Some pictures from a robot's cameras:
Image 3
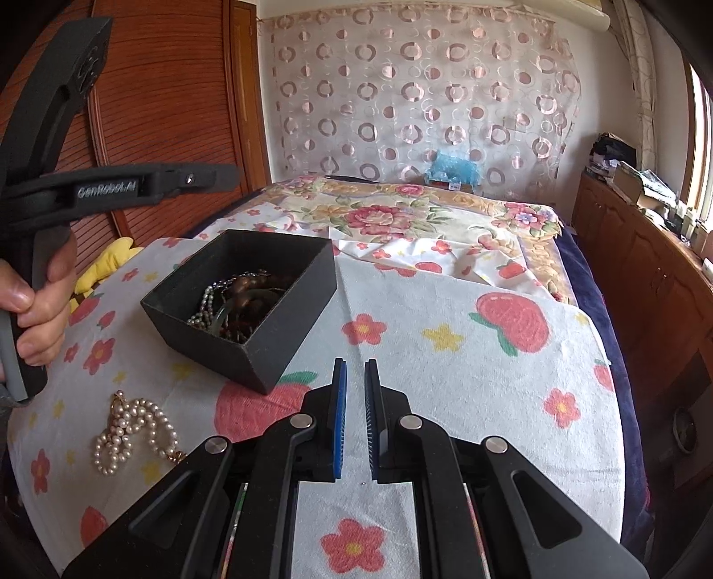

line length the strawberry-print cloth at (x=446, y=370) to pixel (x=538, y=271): 77 centimetres
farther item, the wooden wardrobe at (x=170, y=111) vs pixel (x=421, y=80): pixel (x=421, y=80)
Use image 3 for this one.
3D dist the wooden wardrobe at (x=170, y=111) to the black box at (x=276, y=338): 113 centimetres
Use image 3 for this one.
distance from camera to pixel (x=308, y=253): 24 centimetres
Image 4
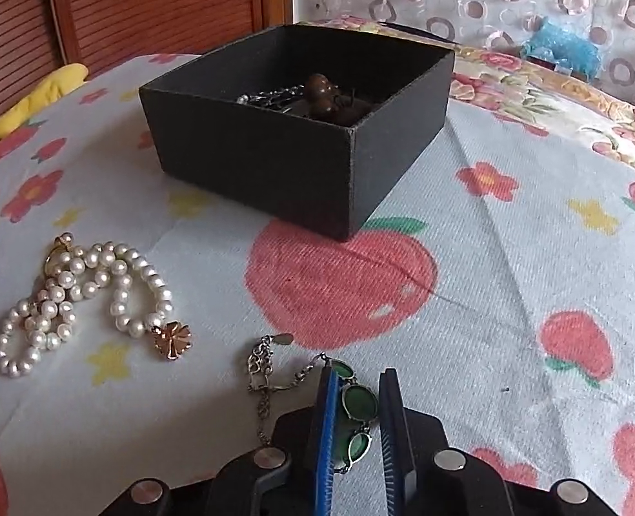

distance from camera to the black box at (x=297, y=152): 15 centimetres
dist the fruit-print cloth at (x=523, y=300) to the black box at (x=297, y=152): 11 centimetres
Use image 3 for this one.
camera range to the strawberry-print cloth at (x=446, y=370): 19 centimetres
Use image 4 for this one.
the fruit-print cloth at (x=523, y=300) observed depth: 15 centimetres
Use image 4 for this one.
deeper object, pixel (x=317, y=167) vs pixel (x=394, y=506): pixel (x=317, y=167)
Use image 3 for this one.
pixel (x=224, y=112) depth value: 95 centimetres
